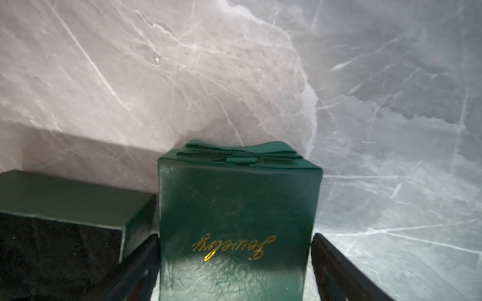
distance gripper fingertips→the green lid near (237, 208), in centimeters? 2.2 centimeters from the fingertips.
